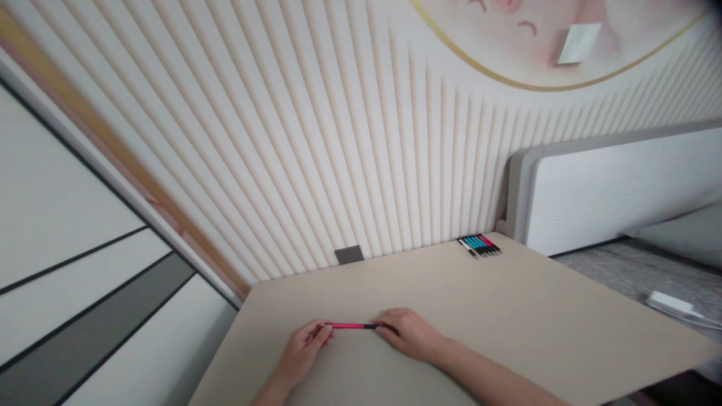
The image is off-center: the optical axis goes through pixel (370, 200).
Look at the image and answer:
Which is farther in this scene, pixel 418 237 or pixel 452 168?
pixel 418 237

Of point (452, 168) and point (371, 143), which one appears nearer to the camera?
point (371, 143)

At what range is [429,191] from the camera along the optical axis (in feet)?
1.894

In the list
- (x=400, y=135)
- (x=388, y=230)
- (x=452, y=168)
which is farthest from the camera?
(x=388, y=230)

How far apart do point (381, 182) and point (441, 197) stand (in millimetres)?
228

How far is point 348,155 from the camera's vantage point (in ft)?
1.522

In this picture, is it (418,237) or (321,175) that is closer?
(321,175)

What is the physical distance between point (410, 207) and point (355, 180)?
22.3cm

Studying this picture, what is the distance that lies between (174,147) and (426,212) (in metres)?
0.693

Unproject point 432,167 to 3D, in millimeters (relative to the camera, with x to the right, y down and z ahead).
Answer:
(186, -130, 535)

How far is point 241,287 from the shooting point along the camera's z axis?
2.053 feet

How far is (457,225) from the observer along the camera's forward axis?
0.687 m

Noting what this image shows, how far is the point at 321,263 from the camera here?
24.75 inches

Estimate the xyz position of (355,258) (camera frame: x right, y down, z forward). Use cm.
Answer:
(-5.2, 27.9, 64.2)

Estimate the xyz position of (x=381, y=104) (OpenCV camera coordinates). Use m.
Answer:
(0.027, -0.298, 0.422)

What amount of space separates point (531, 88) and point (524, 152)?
219 millimetres

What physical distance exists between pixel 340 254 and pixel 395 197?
32.3 cm

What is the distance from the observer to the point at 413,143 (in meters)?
0.484

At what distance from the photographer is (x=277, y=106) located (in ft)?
1.241

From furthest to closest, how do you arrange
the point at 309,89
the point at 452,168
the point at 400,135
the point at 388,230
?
the point at 388,230 → the point at 452,168 → the point at 400,135 → the point at 309,89

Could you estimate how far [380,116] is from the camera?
434mm

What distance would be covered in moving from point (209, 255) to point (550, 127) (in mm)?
1178

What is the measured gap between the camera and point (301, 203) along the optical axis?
19.69 inches
